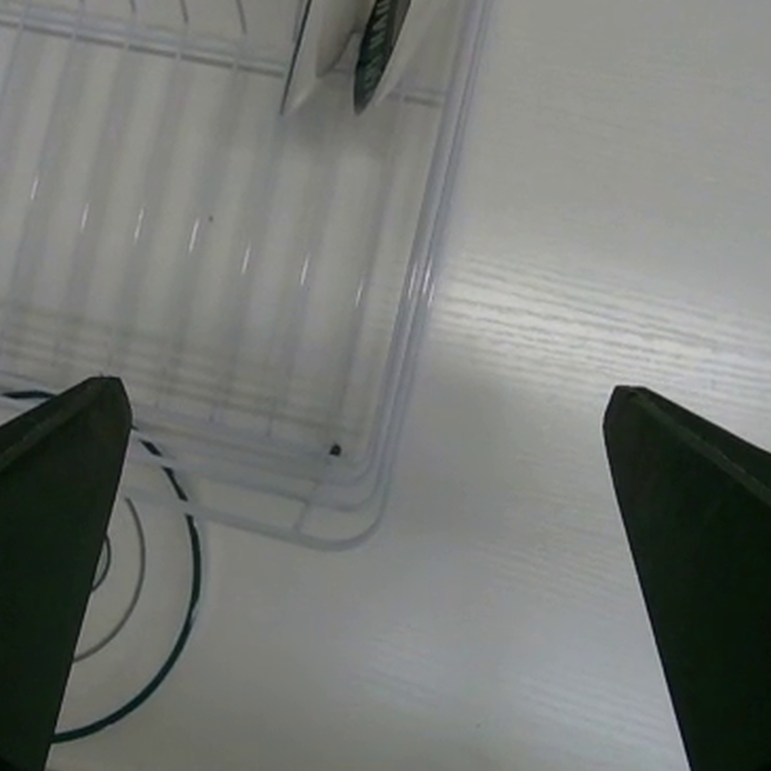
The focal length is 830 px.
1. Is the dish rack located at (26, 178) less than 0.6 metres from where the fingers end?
Yes.
